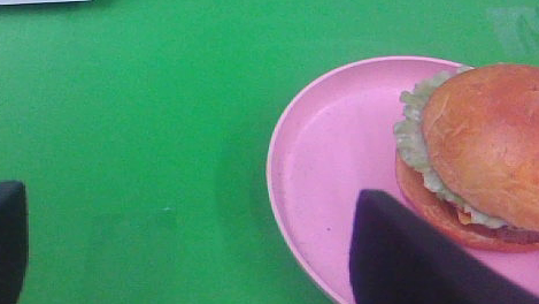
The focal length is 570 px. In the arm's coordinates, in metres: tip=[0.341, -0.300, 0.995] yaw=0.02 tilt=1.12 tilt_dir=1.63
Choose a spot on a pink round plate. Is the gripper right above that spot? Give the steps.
Pink round plate: pixel (333, 156)
Where the gripper would land: below the image
Error right in the image ≈ 0.086 m
Error up in the image ≈ 0.176 m
Image right, in the arm's axes = (cos(yaw), sin(yaw)) = (cos(0.02), sin(0.02)) = (1.000, 0.020)
Image up, in the arm's axes = (-sin(yaw), cos(yaw)) = (-0.020, 1.000)
Move = error right × image right + error up × image up = 0.086 × (1.000, 0.020) + 0.176 × (-0.020, 1.000) = (0.082, 0.178) m
Goal = tip + move = (0.341, -0.300) + (0.082, 0.178) = (0.423, -0.122) m
Distance to move = √(0.082² + 0.178²) = 0.196 m
Lined up (within 0.02 m)? 0.196 ≥ 0.02, so no
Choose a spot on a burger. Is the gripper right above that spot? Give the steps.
Burger: pixel (500, 149)
Where the gripper would land: below the image
Error right in the image ≈ 0.146 m
Error up in the image ≈ 0.112 m
Image right, in the arm's axes = (cos(yaw), sin(yaw)) = (cos(0.02), sin(0.02)) = (1.000, 0.020)
Image up, in the arm's axes = (-sin(yaw), cos(yaw)) = (-0.020, 1.000)
Move = error right × image right + error up × image up = 0.146 × (1.000, 0.020) + 0.112 × (-0.020, 1.000) = (0.144, 0.115) m
Goal = tip + move = (0.341, -0.300) + (0.144, 0.115) = (0.485, -0.185) m
Distance to move = √(0.144² + 0.115²) = 0.184 m
Lined up (within 0.02 m)? 0.184 ≥ 0.02, so no
